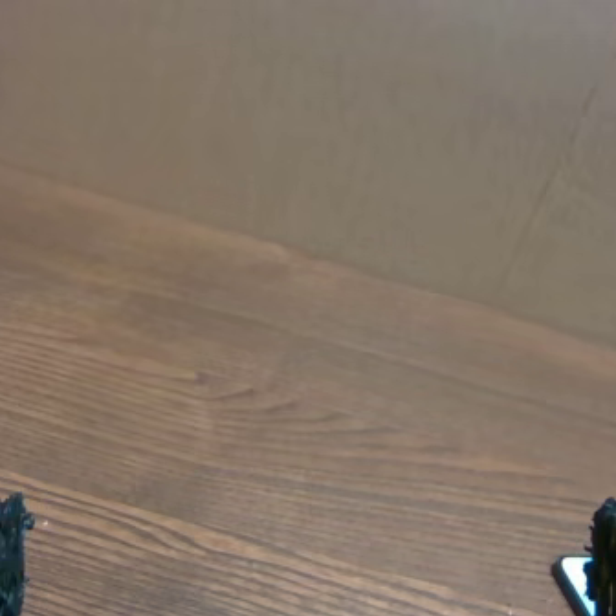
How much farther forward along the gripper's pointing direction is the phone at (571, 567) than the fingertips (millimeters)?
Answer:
169 millimeters
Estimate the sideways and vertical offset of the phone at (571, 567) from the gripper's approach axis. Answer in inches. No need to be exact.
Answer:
6 inches to the right, 8 inches down
